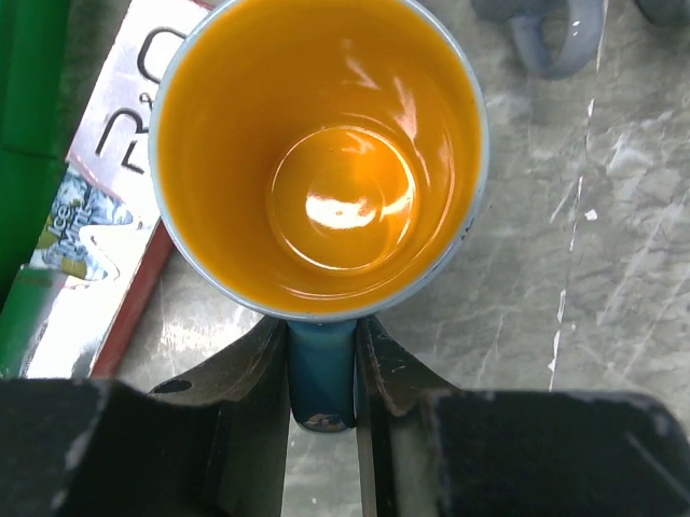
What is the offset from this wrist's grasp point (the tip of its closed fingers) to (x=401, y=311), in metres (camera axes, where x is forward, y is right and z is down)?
(0.077, 0.037, 0.009)

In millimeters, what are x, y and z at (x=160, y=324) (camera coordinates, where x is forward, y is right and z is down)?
(222, -97, 34)

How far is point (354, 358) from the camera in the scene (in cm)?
12.6

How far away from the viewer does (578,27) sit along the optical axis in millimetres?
151

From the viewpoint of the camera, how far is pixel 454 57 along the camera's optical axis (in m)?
0.103

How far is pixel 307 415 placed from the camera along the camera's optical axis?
0.422 ft

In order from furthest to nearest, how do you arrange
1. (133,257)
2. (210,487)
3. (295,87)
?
1. (133,257)
2. (295,87)
3. (210,487)

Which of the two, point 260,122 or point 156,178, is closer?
point 156,178

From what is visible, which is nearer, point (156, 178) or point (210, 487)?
point (210, 487)

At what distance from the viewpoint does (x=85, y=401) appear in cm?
3.4

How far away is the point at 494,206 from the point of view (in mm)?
224

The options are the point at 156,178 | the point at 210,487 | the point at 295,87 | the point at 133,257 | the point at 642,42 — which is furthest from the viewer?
the point at 642,42

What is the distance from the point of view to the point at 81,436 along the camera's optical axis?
0.033m

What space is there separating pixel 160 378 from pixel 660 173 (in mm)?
292

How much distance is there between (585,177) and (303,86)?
0.174 metres

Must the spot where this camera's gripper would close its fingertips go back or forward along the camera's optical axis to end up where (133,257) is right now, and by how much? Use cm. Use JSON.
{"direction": "forward", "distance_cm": 3.1}

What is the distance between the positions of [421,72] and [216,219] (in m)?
0.068

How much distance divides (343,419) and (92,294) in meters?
0.125

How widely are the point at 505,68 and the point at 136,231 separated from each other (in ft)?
0.649

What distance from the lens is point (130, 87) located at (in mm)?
173

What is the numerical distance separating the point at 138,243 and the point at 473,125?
0.144m

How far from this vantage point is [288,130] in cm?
13.6

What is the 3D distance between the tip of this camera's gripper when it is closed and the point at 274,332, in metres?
0.040

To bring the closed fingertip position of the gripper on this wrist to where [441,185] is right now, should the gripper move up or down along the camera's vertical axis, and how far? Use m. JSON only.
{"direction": "up", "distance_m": 0.040}

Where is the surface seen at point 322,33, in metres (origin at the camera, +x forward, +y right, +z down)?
(0.111, -0.005, -0.060)

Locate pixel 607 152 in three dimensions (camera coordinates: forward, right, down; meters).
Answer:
(0.224, 0.142, -0.058)
